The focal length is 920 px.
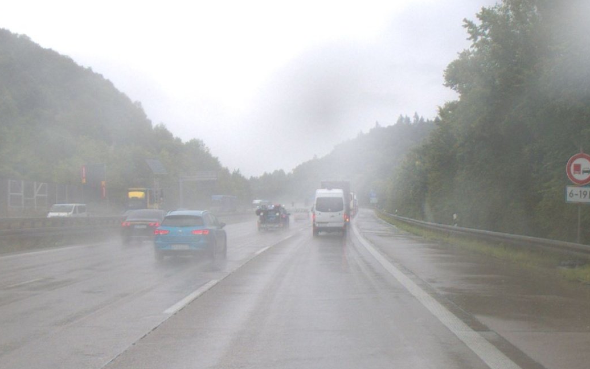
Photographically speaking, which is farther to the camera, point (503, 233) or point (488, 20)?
point (488, 20)

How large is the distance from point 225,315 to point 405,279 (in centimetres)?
728

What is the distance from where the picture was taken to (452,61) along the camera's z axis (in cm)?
5001

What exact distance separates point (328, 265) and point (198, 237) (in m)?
27.5

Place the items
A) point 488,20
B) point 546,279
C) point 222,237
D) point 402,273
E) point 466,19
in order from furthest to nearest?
1. point 466,19
2. point 488,20
3. point 222,237
4. point 546,279
5. point 402,273

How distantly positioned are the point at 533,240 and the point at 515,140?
243 centimetres

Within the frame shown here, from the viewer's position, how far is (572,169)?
22717 millimetres

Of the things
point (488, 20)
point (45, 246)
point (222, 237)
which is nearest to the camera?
point (222, 237)

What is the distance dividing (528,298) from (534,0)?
2432cm

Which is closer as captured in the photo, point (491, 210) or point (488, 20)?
point (491, 210)

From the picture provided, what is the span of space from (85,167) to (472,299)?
30577 mm

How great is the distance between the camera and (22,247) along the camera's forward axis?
33109 millimetres

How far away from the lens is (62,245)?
3707cm

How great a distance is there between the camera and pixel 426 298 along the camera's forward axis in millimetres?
15562

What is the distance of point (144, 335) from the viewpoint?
1110 centimetres

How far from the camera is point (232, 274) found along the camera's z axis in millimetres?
20575

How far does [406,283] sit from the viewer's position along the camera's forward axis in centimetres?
1880

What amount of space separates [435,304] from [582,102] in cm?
1863

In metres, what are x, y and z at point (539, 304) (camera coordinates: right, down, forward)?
(6.13, 2.88, 22.83)

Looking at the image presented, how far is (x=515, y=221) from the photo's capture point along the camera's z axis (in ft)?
75.7

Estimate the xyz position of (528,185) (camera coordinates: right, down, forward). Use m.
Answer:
(5.88, 0.04, 23.02)

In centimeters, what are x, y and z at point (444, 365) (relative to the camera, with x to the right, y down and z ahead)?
(149, 171, 905)
